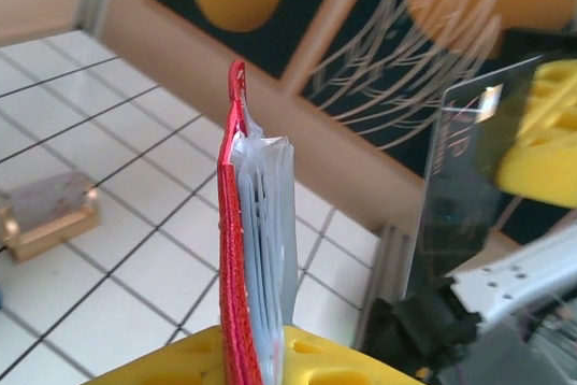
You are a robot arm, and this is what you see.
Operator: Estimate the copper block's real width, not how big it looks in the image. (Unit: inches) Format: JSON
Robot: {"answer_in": 3.0}
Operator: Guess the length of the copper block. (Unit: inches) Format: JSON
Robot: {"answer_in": 4.5}
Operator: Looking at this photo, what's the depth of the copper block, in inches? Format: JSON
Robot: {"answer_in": 18.6}
